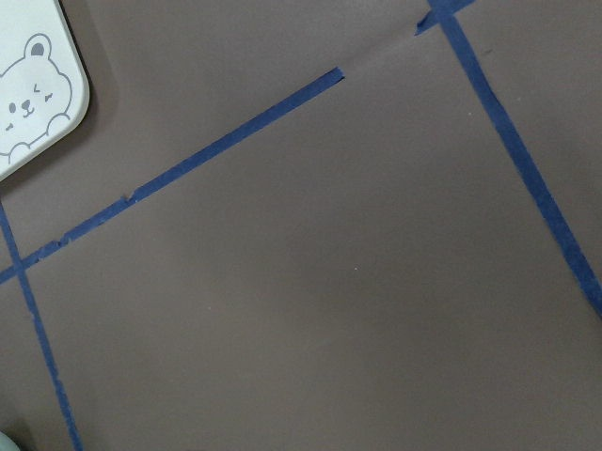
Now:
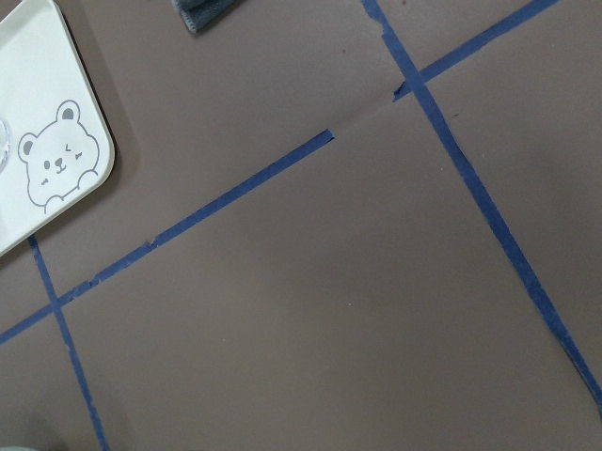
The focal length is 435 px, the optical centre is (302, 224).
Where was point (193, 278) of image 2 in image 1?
[176, 238]
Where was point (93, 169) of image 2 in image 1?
[65, 112]
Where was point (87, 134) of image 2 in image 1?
[59, 73]
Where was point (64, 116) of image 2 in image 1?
[33, 52]
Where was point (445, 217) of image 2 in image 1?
[471, 170]
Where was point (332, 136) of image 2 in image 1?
[342, 76]
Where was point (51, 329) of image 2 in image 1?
[13, 294]
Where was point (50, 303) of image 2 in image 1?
[13, 265]
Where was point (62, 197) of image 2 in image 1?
[29, 145]
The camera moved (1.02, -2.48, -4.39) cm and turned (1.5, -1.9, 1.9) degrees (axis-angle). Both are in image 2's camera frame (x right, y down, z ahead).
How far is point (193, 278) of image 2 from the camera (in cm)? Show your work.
Match in image 1: (176, 238)
Lens distortion: small
Corrected for the turn = (176, 238) rotated by (-1.5, 1.9, -1.9) degrees = (192, 253)
Shift in y = 253 − 278 = -25 px
Pixels from centre = 253 − 224 = 29 px
Depth = (focal length × move down − pixels from centre × move ahead) / shift = (435 × (-2.48) − 29 × (-4.39)) / (-25) = (-1078.8 − (-127.31)) / (-25) = -951.49 / (-25) = 38.1 cm
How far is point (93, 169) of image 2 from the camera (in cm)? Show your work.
Match in image 1: (65, 112)
Lens distortion: small
Corrected for the turn = (65, 112) rotated by (-1.5, 1.9, -1.9) degrees = (81, 133)
Shift in y = 133 − 169 = -36 px
Pixels from centre = 133 − 224 = -91 px
Depth = (focal length × move down − pixels from centre × move ahead) / shift = (435 × (-2.48) − (-91) × (-4.39)) / (-36) = (-1078.8 − 399.49) / (-36) = -1478.29 / (-36) = 41.1 cm
